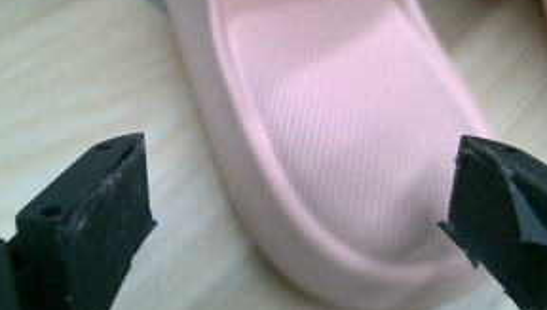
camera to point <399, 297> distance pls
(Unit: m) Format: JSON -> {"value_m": 0.121}
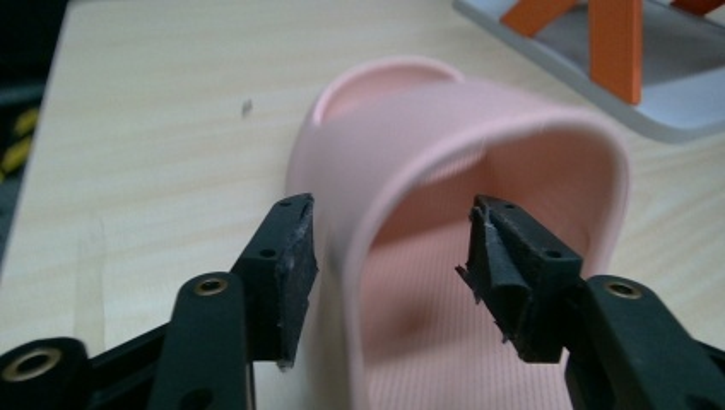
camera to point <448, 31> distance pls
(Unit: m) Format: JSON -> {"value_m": 0.343}
